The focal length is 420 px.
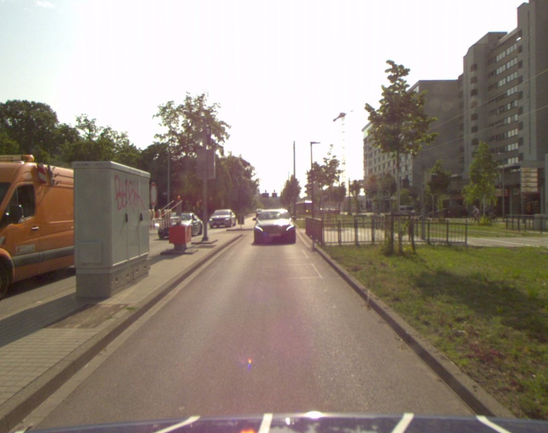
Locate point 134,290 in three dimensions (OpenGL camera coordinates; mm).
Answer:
(-2640, -1392, -7793)

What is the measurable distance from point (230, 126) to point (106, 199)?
68.2 meters

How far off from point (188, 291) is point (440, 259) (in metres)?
7.19

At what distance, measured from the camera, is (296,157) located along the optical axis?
51128 mm

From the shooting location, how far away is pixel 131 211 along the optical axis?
7593 mm

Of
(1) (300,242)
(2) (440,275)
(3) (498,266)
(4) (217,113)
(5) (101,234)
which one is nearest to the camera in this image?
(5) (101,234)

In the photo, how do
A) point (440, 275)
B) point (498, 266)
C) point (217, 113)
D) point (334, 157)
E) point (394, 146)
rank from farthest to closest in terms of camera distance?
point (217, 113)
point (334, 157)
point (394, 146)
point (498, 266)
point (440, 275)

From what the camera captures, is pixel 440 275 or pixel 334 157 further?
pixel 334 157

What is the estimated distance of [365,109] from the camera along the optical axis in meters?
11.7

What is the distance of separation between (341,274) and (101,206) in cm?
500

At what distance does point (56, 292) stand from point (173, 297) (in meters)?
2.72

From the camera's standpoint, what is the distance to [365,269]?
387 inches

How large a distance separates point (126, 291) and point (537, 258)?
36.9ft

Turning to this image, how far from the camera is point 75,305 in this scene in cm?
651

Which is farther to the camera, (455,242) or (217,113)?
(217,113)

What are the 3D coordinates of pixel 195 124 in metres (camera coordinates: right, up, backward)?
(-12.66, 14.60, -65.68)

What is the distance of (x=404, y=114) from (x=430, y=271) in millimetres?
4429

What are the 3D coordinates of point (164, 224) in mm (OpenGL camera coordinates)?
(-3028, -220, -11346)

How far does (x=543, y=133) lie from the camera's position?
70334 millimetres

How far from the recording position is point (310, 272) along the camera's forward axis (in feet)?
32.8

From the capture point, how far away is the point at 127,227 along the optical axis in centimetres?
729

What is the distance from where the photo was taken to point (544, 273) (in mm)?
9723

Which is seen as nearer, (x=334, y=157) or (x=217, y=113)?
(x=334, y=157)
